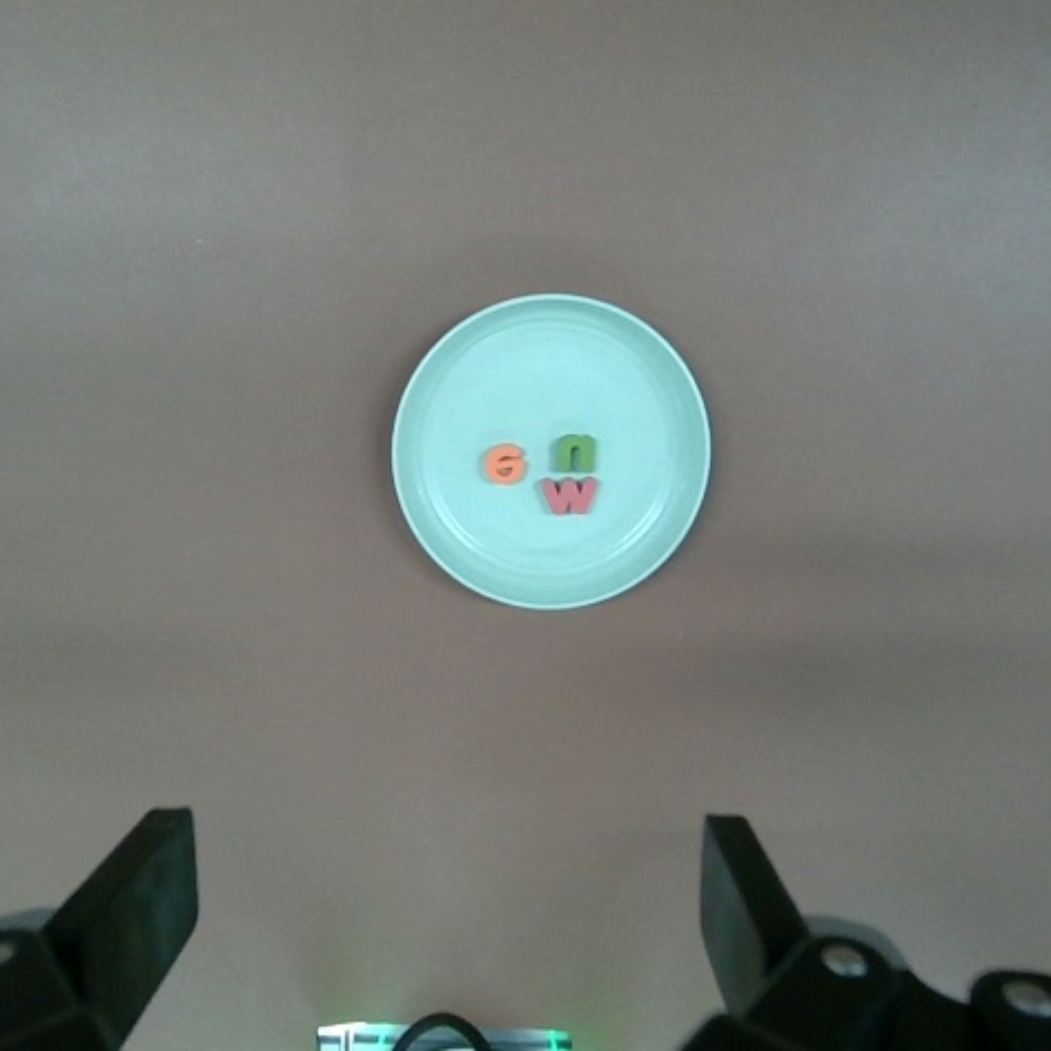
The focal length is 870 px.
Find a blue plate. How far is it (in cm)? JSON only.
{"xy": [548, 426], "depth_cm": 55.5}
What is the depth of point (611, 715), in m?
0.606
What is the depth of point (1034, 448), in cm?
56.7
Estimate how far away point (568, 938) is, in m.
0.647
